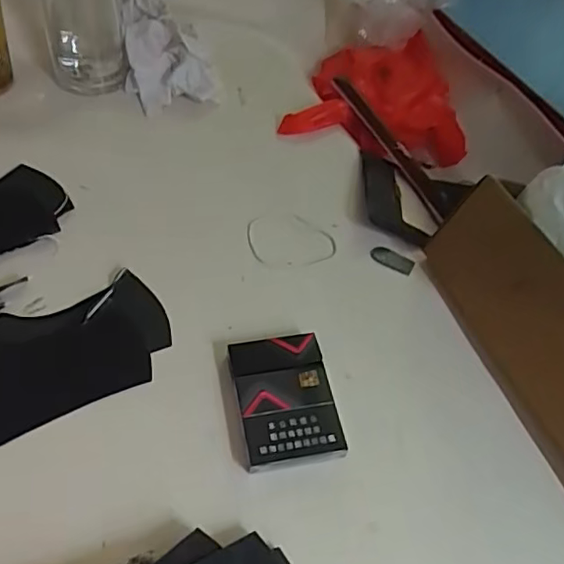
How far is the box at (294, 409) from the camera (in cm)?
41.1
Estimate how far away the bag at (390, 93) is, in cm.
67.7
